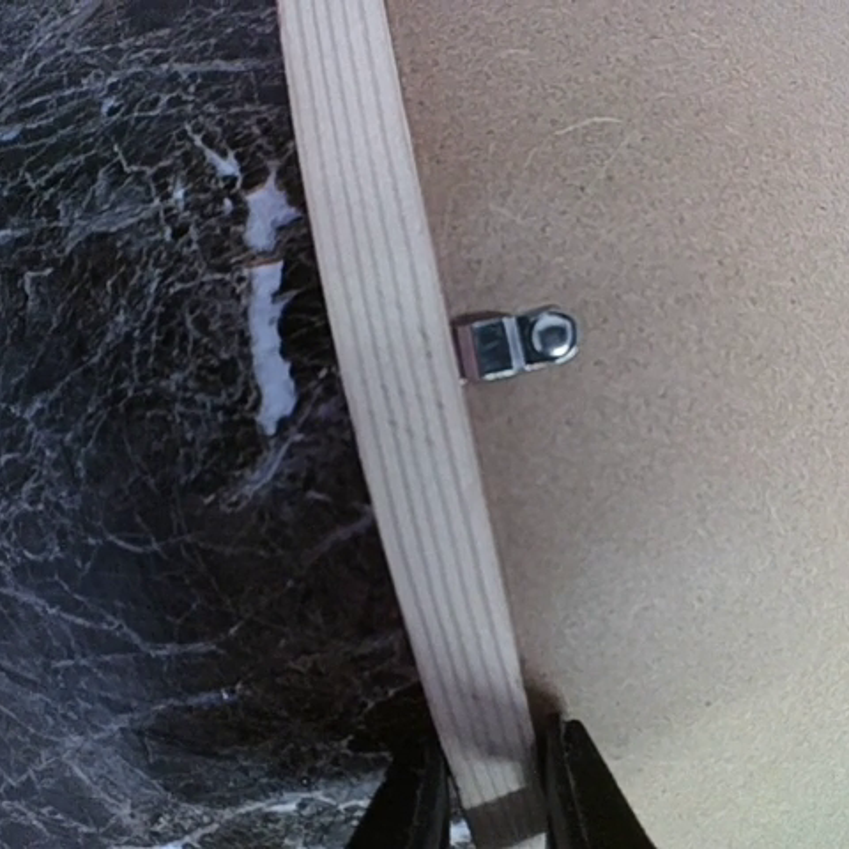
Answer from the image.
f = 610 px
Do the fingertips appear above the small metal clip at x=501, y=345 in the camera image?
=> No.
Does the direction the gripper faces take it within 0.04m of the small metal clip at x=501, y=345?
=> No.
